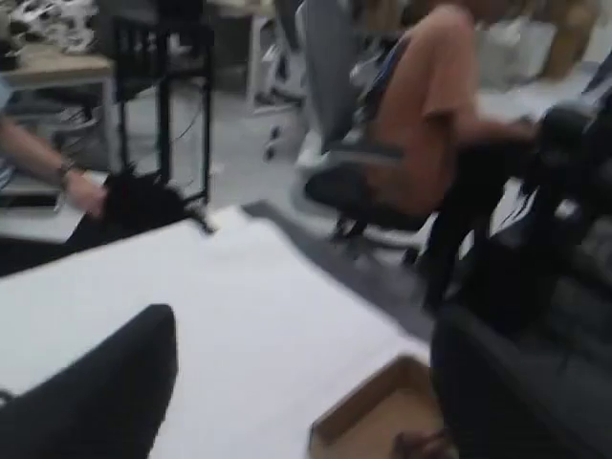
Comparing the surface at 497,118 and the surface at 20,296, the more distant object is the surface at 497,118.
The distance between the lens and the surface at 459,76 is 50.2in.
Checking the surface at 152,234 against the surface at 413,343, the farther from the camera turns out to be the surface at 152,234.
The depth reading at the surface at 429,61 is 51.7in.
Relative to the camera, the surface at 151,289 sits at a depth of 25.4in.
